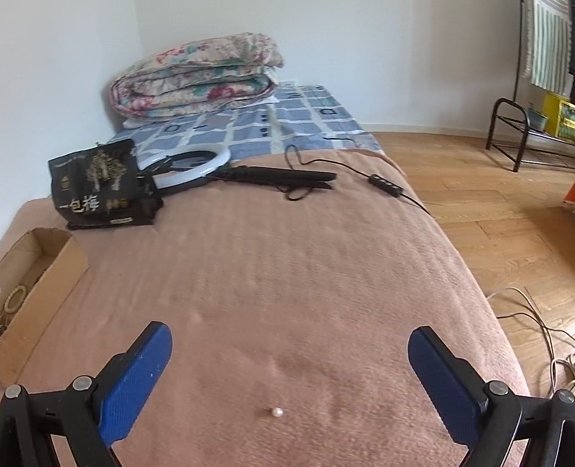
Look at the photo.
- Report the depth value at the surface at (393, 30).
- 1277 mm
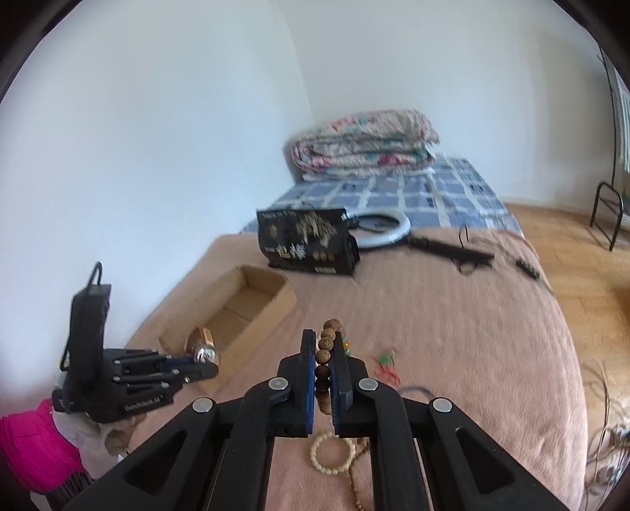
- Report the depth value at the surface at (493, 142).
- 1102 mm
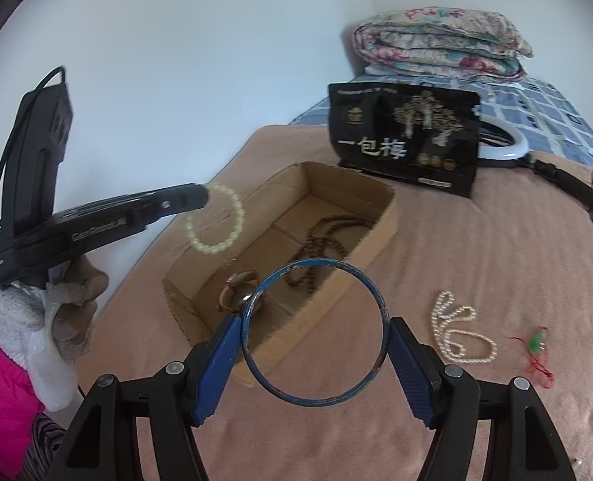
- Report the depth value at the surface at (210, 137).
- 539 mm
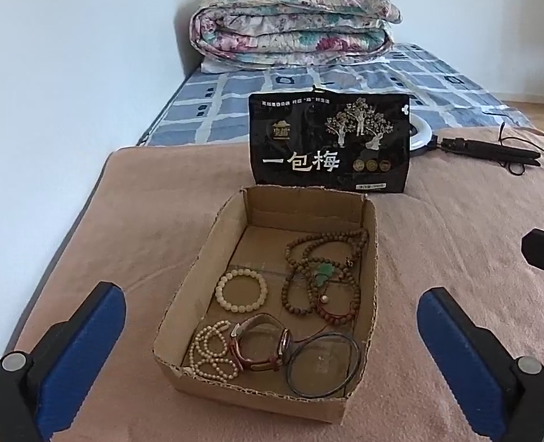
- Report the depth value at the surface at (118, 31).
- 639 mm
